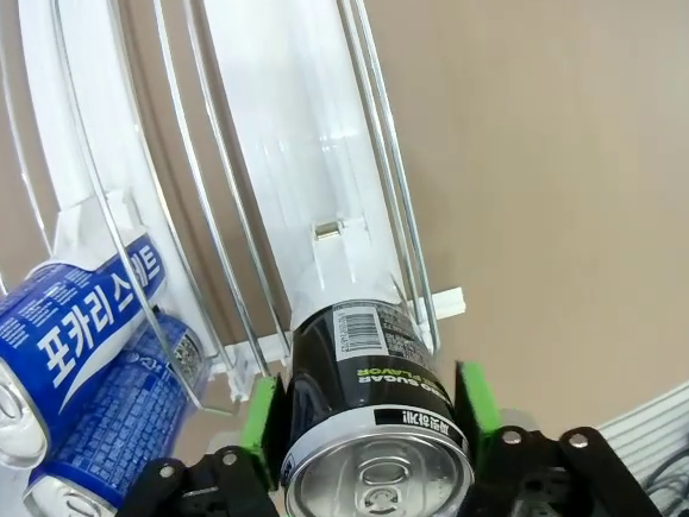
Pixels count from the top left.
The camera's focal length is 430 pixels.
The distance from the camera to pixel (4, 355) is 9.9 cm.
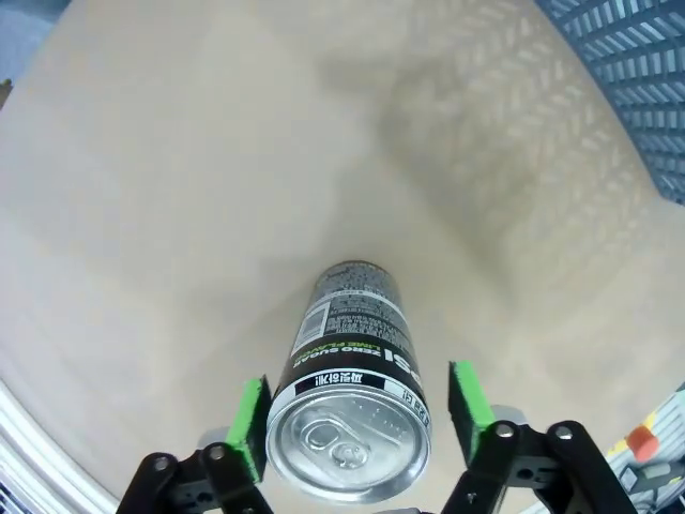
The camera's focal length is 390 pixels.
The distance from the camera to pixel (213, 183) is 22.7 cm.
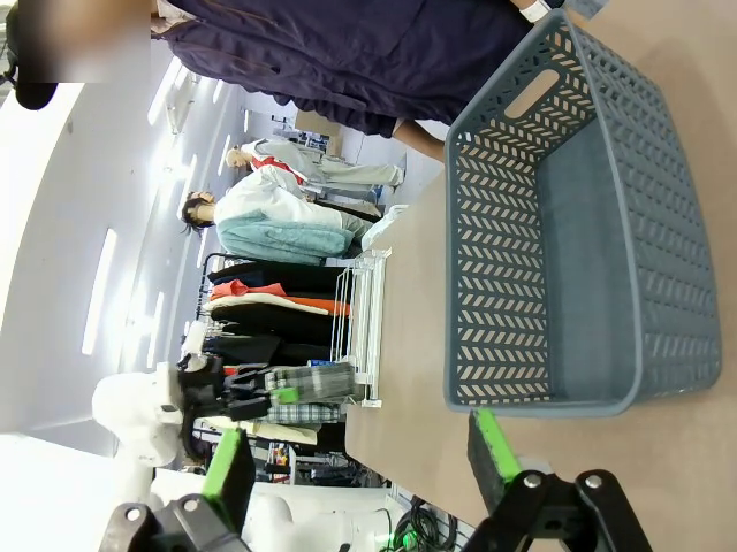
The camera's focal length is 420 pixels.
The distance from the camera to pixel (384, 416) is 92.8 cm.
